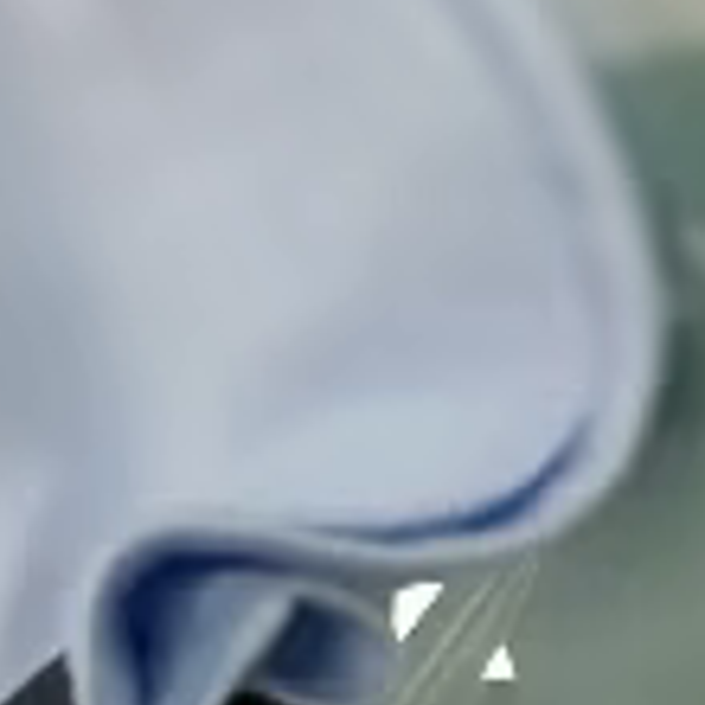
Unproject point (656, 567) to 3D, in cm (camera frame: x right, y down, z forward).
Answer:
(3.0, 2.2, 15.3)

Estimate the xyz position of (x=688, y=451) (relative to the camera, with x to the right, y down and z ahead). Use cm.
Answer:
(3.1, 0.9, 14.4)

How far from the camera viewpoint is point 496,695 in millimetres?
174

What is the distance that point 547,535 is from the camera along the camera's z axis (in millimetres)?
156

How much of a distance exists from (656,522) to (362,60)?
0.177 ft

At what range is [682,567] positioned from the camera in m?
0.152

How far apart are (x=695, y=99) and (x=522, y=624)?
0.218 feet

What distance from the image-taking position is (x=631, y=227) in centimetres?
13.3

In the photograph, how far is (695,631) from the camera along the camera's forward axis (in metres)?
0.156

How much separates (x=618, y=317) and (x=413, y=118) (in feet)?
0.085

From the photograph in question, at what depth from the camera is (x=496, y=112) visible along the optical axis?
0.133m

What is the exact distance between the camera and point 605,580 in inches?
6.20

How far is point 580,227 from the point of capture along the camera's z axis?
0.135 metres

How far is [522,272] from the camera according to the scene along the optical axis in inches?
5.53

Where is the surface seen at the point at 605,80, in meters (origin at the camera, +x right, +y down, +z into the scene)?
(0.021, -0.023, 0.126)
